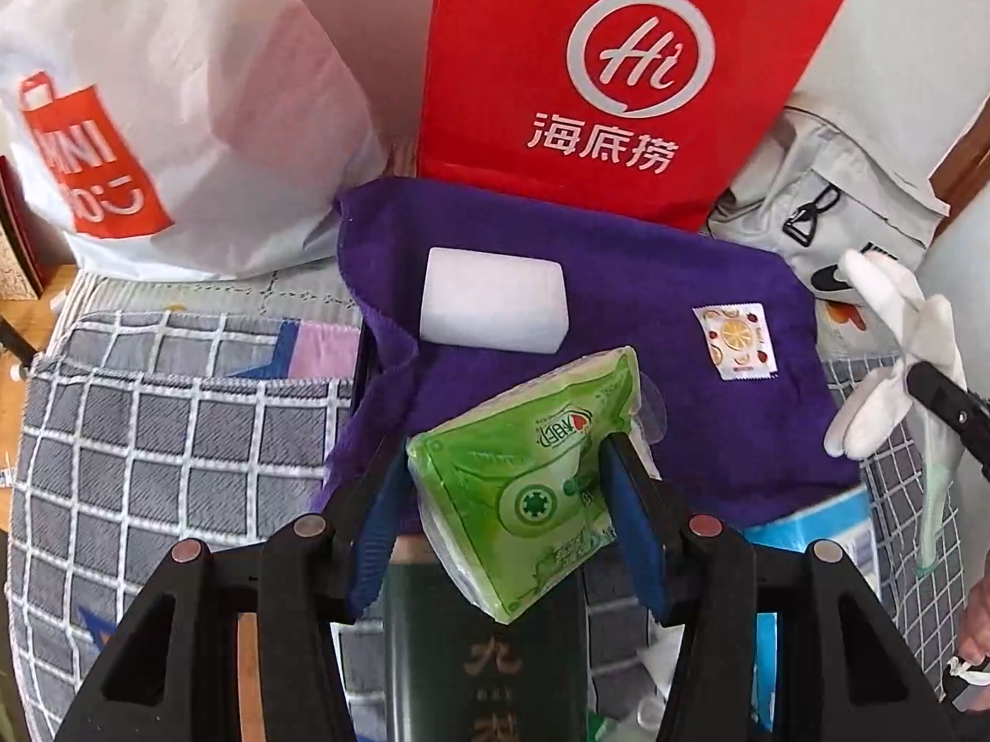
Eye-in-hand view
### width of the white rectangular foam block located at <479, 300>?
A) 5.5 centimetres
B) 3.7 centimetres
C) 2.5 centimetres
A

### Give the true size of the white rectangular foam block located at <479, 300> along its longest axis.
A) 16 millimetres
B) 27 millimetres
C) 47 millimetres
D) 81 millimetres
D

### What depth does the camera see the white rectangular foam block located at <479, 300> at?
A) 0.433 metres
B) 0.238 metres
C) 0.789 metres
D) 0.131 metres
B

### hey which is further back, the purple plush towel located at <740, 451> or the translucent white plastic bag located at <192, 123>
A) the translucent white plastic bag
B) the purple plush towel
B

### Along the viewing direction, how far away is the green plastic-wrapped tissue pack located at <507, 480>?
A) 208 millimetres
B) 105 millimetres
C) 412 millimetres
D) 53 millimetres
B

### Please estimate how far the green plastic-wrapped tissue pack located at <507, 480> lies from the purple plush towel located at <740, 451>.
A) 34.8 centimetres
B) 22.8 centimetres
B

